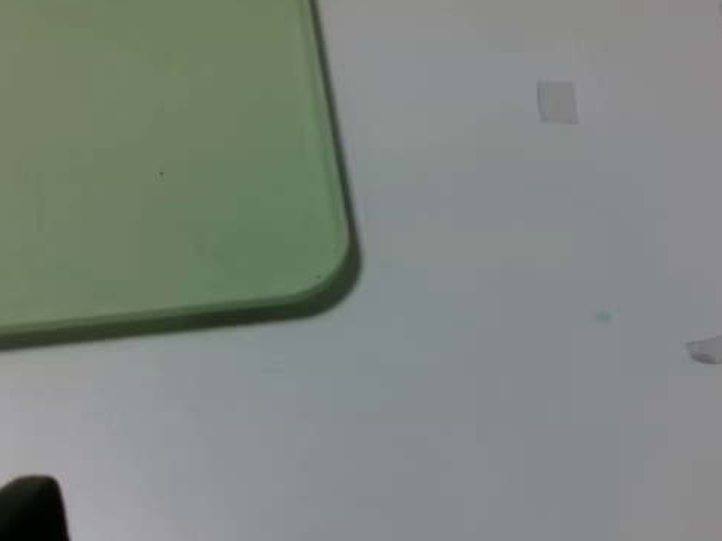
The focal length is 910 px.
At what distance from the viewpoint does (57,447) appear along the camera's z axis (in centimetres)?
37.6

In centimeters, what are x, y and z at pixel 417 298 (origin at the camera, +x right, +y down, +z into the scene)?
(2.6, 1.3, 42.0)

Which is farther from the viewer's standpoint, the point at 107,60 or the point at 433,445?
the point at 107,60

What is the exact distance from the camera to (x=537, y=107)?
1.596 feet

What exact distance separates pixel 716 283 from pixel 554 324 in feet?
0.270

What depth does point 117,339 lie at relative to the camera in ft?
1.327

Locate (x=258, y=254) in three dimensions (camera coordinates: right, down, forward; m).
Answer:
(-0.048, -0.008, 0.427)

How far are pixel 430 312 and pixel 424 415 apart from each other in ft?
0.169

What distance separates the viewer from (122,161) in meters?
0.455

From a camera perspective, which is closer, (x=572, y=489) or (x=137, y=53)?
(x=572, y=489)

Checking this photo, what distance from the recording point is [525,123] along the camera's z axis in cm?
48.0

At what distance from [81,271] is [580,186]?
0.801 feet

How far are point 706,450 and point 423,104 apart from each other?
0.224 meters

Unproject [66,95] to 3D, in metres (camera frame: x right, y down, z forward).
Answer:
(-0.151, -0.090, 0.477)

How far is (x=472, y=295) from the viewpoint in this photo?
1.382ft

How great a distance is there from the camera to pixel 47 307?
1.339 feet

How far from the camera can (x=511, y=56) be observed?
0.507m

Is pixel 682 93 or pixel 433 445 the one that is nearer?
pixel 433 445

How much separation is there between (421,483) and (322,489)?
0.133 feet

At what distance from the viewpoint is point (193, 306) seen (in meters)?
0.408

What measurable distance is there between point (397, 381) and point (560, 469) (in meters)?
0.078
